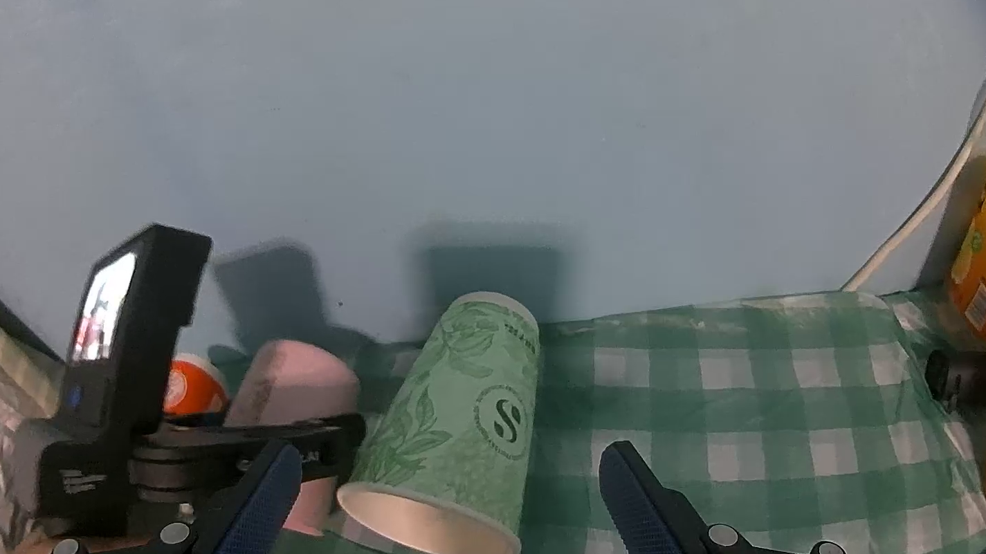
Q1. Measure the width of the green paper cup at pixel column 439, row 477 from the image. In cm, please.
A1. roughly 7.1 cm

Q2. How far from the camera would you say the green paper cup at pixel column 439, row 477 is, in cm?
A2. roughly 15.7 cm

